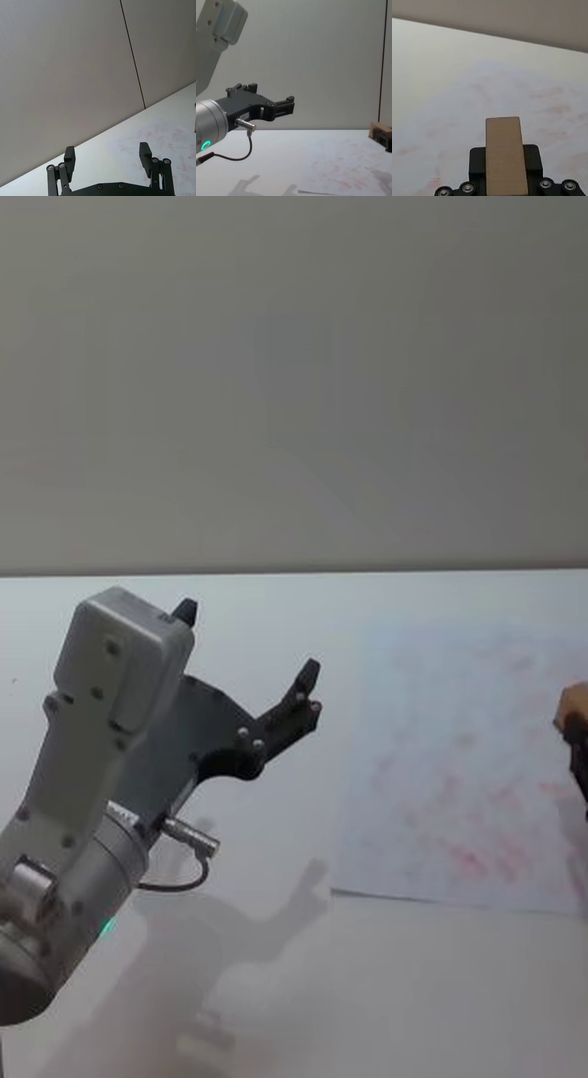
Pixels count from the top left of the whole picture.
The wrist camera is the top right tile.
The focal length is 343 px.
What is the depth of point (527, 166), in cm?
15.7
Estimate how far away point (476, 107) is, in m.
0.357
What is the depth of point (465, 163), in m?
0.292
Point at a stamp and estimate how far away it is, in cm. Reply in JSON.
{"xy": [505, 162], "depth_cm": 15.8}
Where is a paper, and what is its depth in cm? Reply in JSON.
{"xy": [565, 112], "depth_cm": 35.1}
